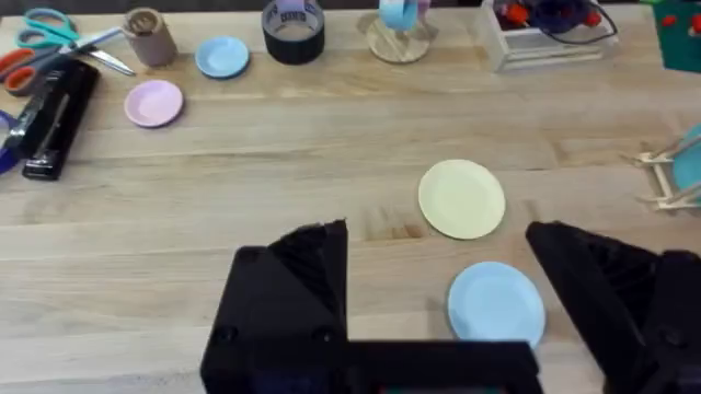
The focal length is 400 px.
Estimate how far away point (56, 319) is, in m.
0.461
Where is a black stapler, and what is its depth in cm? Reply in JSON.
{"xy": [54, 115], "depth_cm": 52.5}
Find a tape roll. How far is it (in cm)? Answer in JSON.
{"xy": [294, 26], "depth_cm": 63.6}
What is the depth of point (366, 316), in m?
0.473
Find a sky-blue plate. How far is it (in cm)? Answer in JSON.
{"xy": [496, 306], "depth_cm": 47.8}
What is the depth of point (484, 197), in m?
0.536
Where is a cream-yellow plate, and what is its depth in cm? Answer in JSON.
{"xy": [460, 197], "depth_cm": 53.5}
